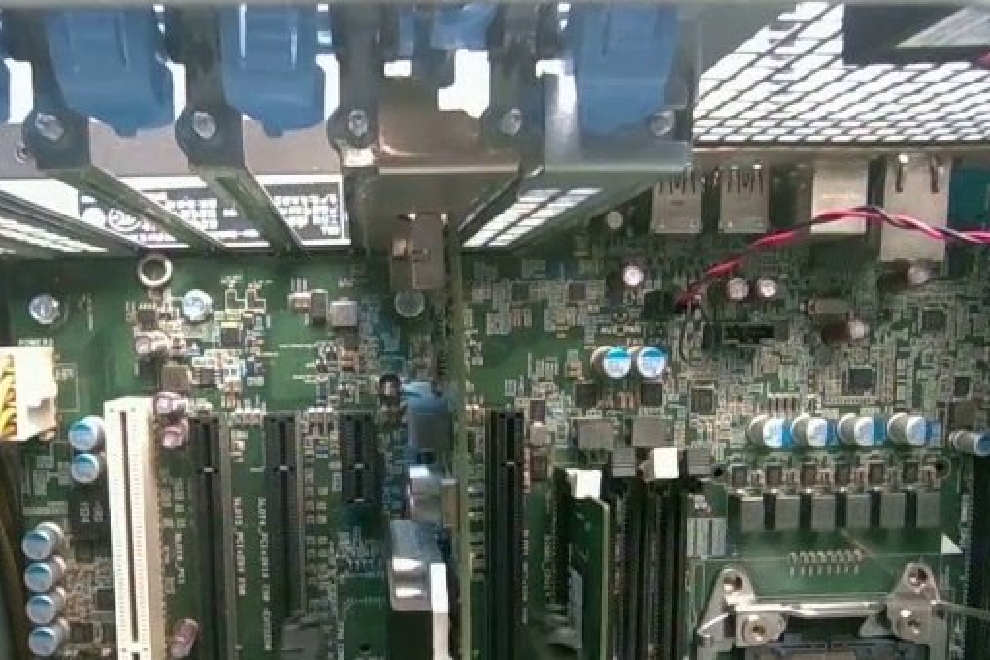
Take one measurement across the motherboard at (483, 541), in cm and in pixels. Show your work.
Physical size: about 26.7 cm
Endpoints: (40, 572), (969, 509)
Size in the image = sqrt((969 - 40)^2 + (572 - 509)^2) = 931 px
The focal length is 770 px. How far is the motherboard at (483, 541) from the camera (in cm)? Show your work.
Distance = focal length * physical size / size in the image = 770 * 26.7 / 931 = 22.1 cm
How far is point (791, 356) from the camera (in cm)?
21.6
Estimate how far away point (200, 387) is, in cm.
21.2
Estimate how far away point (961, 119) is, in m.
0.16
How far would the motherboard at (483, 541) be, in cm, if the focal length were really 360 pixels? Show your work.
Distance = focal length * physical size / size in the image = 360 * 26.7 / 931 = 10.3 cm
